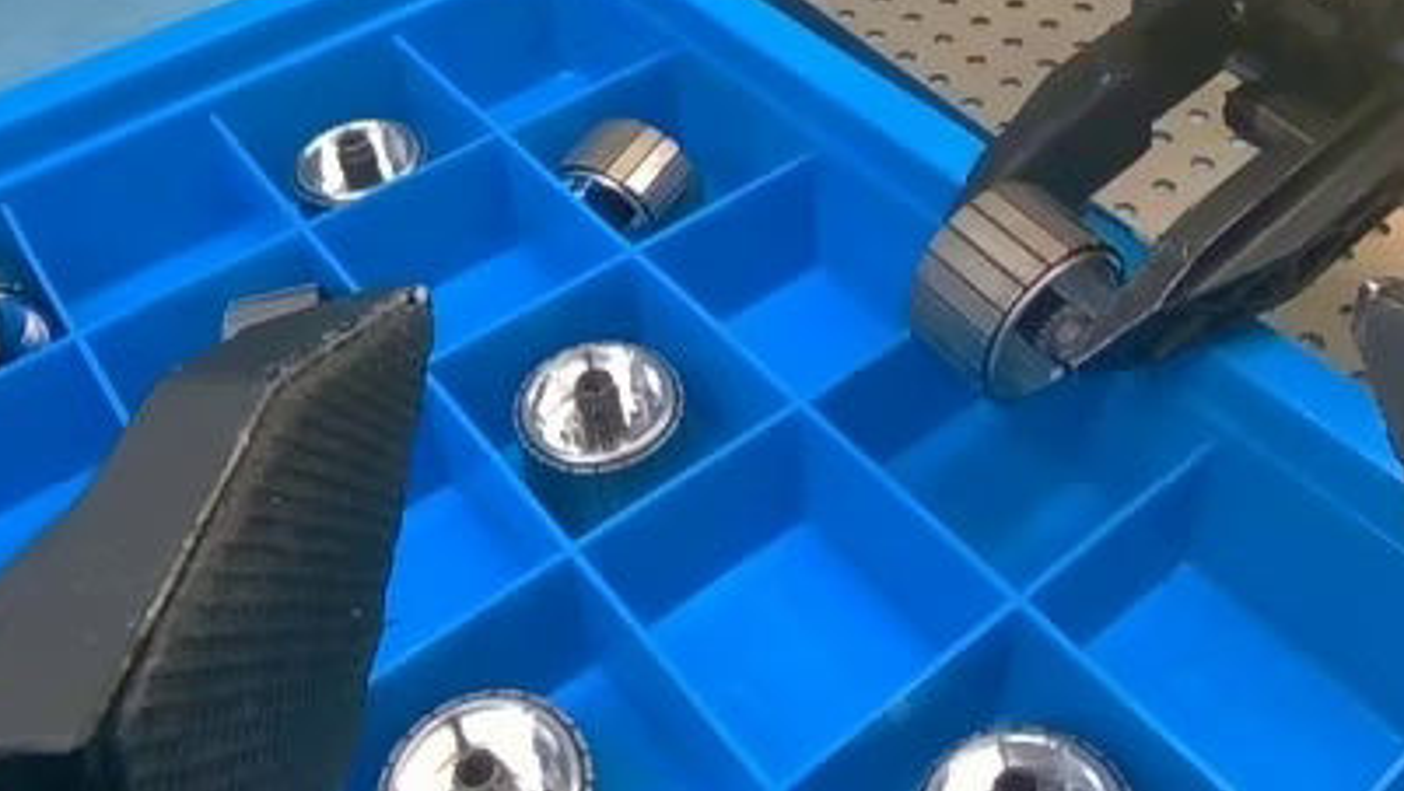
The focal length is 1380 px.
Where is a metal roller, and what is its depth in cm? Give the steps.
Location: (1010, 281)
Endpoints: (952, 362), (1071, 214)
Apparent size = √((1071 − 952)² + (362 − 214)²) = 190 px
Physical size ≈ 3.4 cm
Distance = focal length × physical size ÷ apparent size = 1380 × 3.4 ÷ 190 = 24.7 cm
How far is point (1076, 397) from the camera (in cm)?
26.9
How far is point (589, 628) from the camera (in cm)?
24.3
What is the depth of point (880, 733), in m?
0.22
